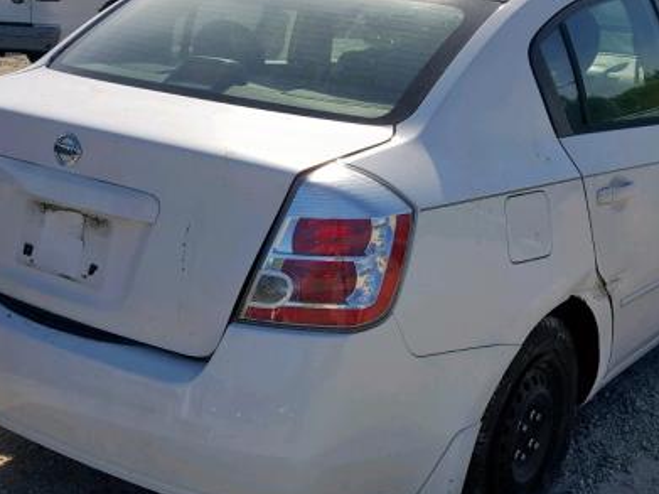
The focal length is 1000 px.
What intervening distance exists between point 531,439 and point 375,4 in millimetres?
1395

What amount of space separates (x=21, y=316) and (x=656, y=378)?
8.72 feet

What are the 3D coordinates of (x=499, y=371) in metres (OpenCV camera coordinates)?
(0.44, 0.32, 2.62)

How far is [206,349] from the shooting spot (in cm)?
233

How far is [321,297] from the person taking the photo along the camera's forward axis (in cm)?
228

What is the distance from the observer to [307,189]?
2285 mm

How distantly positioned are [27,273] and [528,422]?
1485 millimetres

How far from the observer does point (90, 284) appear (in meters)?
2.50

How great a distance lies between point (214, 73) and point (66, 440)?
3.73 feet

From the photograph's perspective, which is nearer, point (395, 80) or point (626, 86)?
point (395, 80)

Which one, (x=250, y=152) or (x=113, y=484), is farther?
(x=113, y=484)

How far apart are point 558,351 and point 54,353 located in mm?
1444

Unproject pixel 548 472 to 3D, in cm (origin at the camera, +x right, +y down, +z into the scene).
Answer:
(68, 70, 314)

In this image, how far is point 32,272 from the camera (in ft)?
8.55

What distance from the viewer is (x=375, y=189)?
2316 millimetres

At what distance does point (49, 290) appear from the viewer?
2.57 m

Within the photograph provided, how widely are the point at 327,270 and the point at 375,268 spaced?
11cm

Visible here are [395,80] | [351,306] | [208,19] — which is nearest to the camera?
[351,306]

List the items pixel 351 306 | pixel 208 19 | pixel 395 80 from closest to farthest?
1. pixel 351 306
2. pixel 395 80
3. pixel 208 19

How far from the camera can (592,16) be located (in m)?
3.25

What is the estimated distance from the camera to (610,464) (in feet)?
11.3

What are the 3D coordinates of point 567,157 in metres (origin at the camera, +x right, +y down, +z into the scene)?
(0.68, -0.26, 2.88)

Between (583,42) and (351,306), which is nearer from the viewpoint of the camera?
(351,306)
